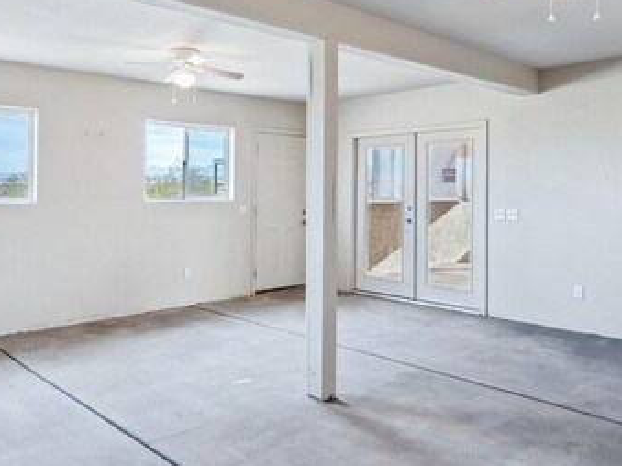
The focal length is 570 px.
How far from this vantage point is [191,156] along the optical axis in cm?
679

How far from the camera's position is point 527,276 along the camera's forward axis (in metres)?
6.13

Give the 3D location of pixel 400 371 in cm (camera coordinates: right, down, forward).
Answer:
(66, 103, 447)

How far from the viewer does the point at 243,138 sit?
718cm

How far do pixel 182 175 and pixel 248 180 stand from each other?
943 millimetres

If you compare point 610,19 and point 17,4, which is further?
point 610,19

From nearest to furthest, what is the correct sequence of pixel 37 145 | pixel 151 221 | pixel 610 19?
pixel 610 19, pixel 37 145, pixel 151 221

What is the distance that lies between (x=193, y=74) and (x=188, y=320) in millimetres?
2547

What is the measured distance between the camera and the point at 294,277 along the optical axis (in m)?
8.04

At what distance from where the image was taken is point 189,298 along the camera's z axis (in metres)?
6.76

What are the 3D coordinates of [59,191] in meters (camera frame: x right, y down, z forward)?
(-2.52, -0.42, 5.56)

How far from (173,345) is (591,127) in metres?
4.42

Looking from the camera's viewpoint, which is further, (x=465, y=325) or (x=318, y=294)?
(x=465, y=325)

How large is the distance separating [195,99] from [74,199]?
6.07 feet

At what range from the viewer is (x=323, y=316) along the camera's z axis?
3.84 m

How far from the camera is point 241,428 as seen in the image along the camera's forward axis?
3.37 metres

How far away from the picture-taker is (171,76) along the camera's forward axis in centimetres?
493

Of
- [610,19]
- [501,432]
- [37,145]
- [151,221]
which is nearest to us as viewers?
[501,432]

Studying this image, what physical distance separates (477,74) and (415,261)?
102 inches

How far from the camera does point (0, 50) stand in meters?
4.70

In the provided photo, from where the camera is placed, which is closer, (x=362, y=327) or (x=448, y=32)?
(x=448, y=32)

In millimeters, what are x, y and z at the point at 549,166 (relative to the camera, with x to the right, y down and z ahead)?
(2390, -691, 5928)

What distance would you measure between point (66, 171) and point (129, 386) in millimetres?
2613
